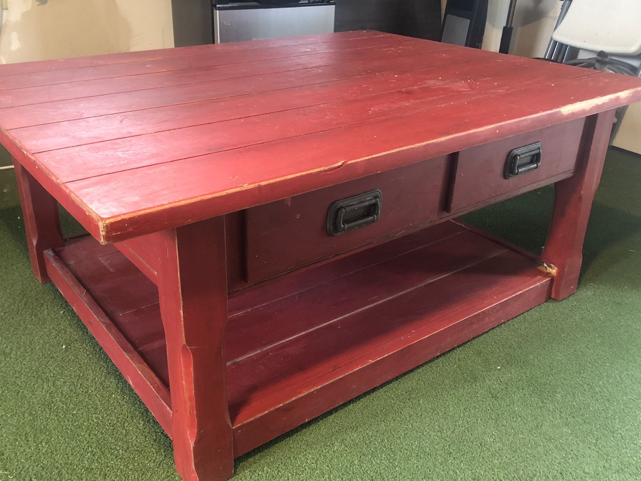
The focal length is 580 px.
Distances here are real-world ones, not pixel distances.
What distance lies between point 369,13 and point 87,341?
2.43 meters

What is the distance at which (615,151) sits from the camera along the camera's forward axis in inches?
109

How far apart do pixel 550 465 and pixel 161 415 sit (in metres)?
0.71

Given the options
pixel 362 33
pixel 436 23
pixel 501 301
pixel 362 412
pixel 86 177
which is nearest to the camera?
pixel 86 177

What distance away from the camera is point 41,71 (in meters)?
1.29

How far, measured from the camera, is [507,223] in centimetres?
200

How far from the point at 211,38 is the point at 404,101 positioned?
163cm

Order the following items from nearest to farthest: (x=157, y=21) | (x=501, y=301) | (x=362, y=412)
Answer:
(x=362, y=412)
(x=501, y=301)
(x=157, y=21)

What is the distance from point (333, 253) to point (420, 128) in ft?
0.84

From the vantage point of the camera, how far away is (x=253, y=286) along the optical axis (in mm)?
915

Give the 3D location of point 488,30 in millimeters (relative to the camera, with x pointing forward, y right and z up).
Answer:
(3575, 1021, 1282)

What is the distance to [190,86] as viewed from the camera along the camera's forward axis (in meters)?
1.21

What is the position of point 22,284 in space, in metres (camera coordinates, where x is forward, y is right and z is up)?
(1.51, -0.79, -0.12)

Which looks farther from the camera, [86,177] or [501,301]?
[501,301]

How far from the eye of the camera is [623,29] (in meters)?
2.44

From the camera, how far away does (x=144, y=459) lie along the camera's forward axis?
103 cm

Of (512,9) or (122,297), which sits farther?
(512,9)

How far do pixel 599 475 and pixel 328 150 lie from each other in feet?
2.49

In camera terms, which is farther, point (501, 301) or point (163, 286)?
point (501, 301)

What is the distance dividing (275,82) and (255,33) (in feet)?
4.54

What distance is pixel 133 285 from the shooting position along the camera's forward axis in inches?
54.3

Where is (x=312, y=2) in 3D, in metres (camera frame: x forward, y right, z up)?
(2.63, -0.04, 1.08)

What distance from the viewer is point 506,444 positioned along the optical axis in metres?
1.11
